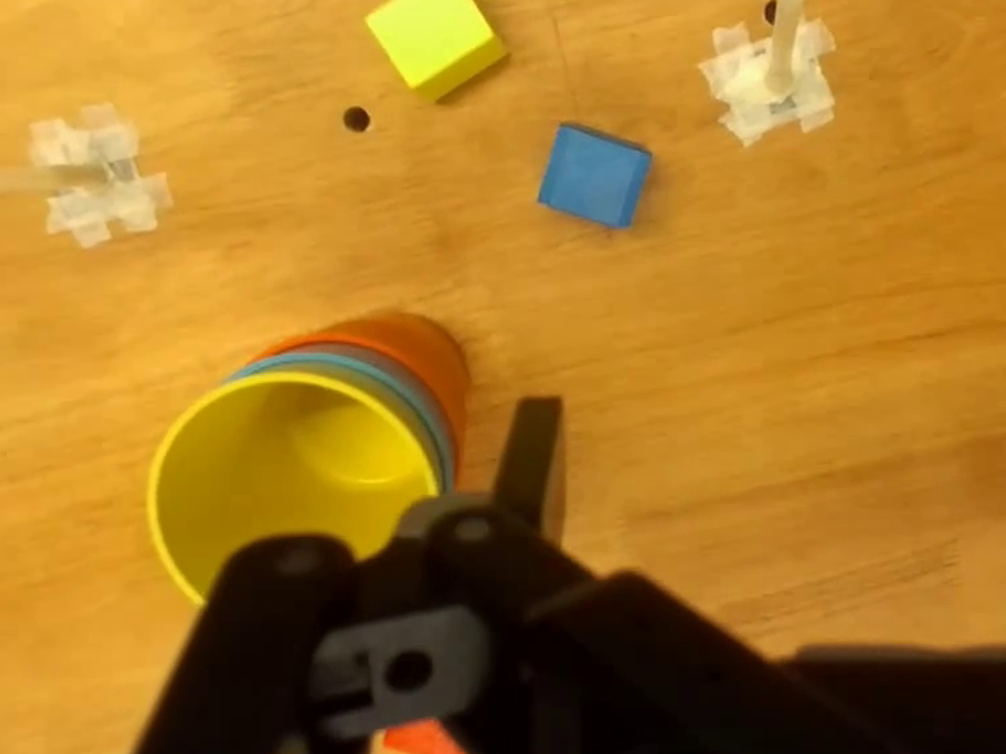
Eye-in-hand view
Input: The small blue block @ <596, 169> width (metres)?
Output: About 0.033 m across.
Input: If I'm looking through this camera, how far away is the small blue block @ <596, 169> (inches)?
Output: The small blue block @ <596, 169> sits about 13.4 in away.
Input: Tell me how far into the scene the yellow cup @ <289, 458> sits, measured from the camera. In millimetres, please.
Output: 343 mm or so.
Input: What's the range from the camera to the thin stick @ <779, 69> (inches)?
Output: It's roughly 13.8 in from the lens.
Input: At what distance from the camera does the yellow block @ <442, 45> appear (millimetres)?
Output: Looks like 330 mm.
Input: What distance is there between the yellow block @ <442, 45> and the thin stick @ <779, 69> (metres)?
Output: The distance is about 0.119 m.
